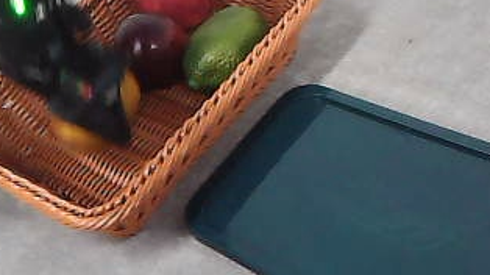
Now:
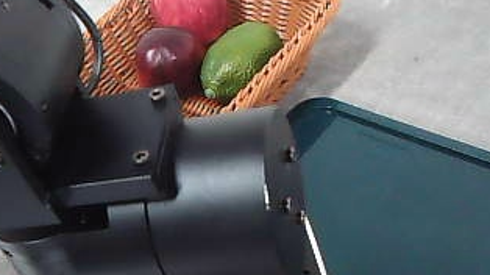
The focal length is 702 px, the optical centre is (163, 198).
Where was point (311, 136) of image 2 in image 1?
[300, 126]
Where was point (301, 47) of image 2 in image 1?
[288, 32]
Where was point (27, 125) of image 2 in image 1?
moved
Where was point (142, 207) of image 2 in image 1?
moved
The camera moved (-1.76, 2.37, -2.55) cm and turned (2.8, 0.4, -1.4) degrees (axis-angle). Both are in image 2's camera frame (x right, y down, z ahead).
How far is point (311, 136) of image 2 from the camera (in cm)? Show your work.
In image 1: (300, 126)
Lens distortion: small
With the camera's turn undone = (300, 126) rotated by (-2.8, -0.4, 1.4) degrees = (296, 164)
Shift in y = 164 − 136 = 28 px
Pixels from centre = 164 − 198 = -34 px
Depth = (focal length × move down − pixels from centre × move ahead) ÷ shift = (702 × 2.37 − (-34) × (-2.55)) ÷ 28 = (1663.74 − 86.7) ÷ 28 = 1577.04 ÷ 28 = 56.3 cm
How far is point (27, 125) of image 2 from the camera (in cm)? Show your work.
In image 1: it moved, so can't triangulate
Depth by eye ≈ 21.0 cm
